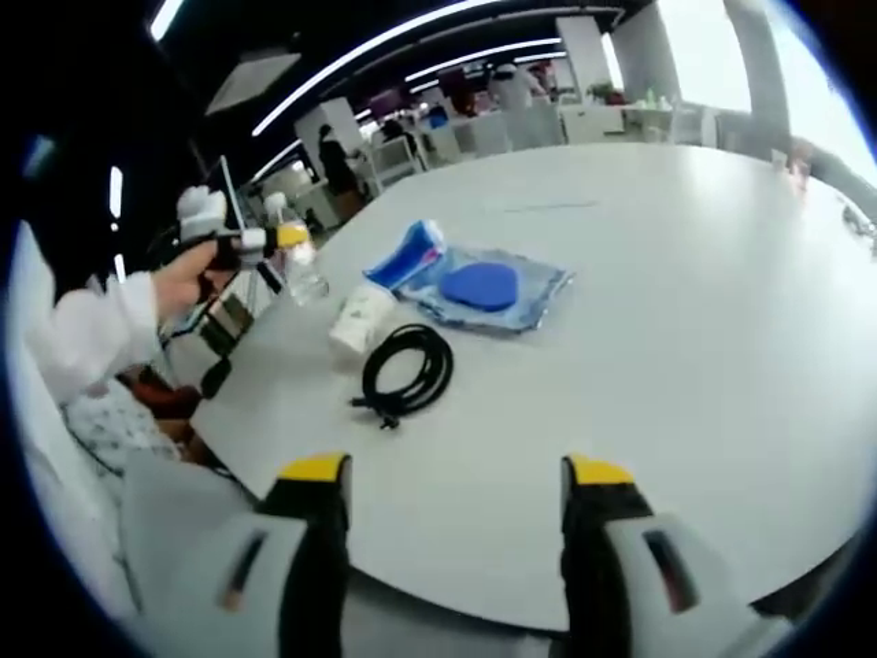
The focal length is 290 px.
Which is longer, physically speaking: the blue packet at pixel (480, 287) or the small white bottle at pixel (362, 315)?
blue packet
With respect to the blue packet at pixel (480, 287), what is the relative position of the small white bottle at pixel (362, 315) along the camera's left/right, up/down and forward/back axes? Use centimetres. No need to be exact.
left: 14, down: 4, back: 2
